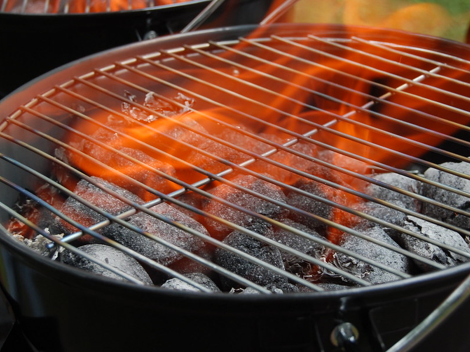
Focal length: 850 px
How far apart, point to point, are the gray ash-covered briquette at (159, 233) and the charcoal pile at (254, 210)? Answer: They're about 54 millimeters apart.
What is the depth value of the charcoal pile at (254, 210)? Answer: Roughly 469 millimeters from the viewpoint.
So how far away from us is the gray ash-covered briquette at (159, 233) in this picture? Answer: The gray ash-covered briquette at (159, 233) sits about 453 millimeters away.
